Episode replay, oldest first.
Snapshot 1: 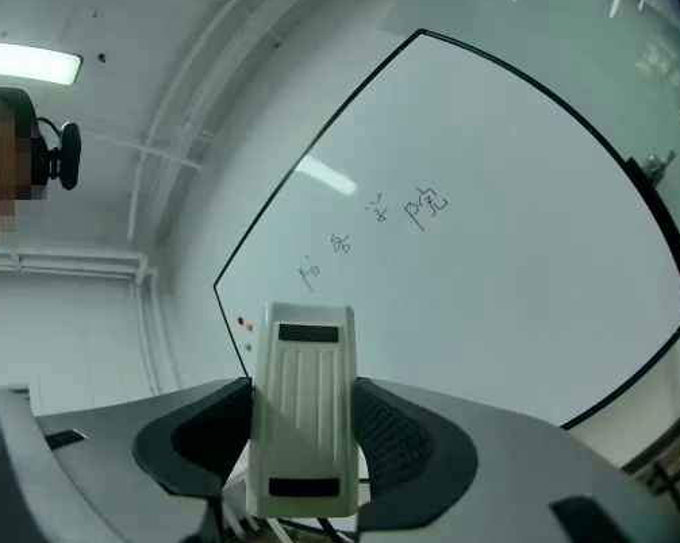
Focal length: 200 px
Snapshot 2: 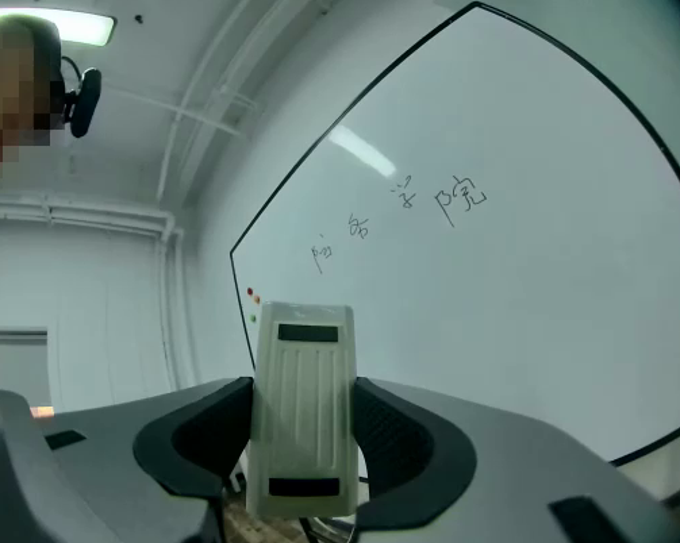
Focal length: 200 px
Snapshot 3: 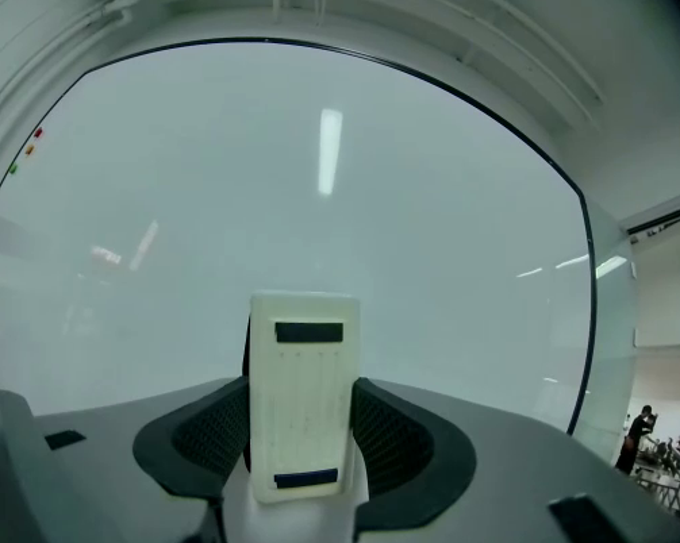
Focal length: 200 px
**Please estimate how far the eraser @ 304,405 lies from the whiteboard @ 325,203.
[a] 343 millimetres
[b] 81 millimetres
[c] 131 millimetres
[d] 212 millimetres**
[c] 131 millimetres

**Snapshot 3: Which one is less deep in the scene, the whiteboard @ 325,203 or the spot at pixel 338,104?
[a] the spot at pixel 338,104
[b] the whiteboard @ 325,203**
[b] the whiteboard @ 325,203

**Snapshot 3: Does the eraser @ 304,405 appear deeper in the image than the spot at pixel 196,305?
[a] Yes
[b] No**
[b] No

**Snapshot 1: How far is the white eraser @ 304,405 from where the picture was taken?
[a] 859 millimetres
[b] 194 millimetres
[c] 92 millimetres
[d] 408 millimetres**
[c] 92 millimetres

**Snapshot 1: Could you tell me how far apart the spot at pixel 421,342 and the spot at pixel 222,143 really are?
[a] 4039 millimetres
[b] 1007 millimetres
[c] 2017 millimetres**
[c] 2017 millimetres

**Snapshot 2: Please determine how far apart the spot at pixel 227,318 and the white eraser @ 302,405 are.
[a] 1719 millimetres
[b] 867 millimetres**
[a] 1719 millimetres

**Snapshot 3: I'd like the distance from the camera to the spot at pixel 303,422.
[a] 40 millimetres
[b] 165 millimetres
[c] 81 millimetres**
[c] 81 millimetres

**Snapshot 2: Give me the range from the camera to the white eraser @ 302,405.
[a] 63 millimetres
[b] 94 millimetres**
[b] 94 millimetres

